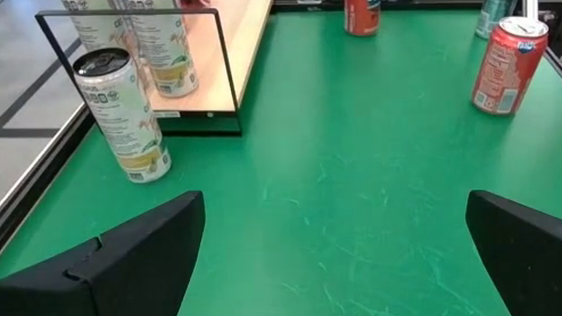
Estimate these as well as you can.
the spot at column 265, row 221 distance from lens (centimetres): 40.8
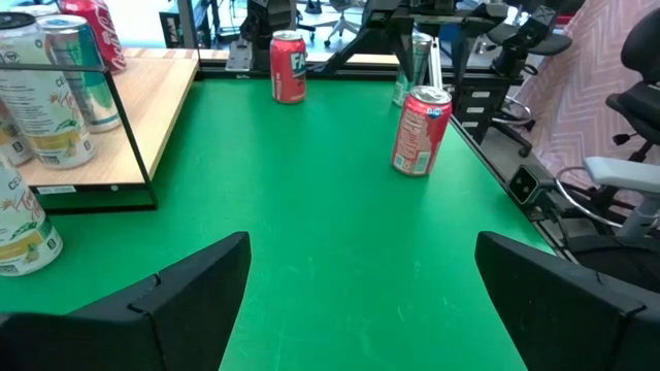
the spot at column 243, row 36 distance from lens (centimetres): 71.5
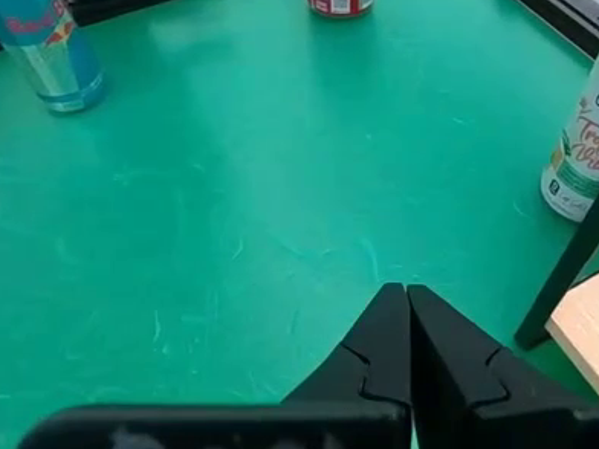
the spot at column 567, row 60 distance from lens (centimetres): 41.1
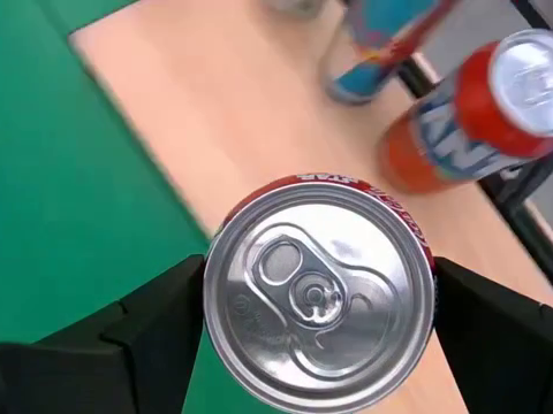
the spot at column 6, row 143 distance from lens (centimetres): 28.3
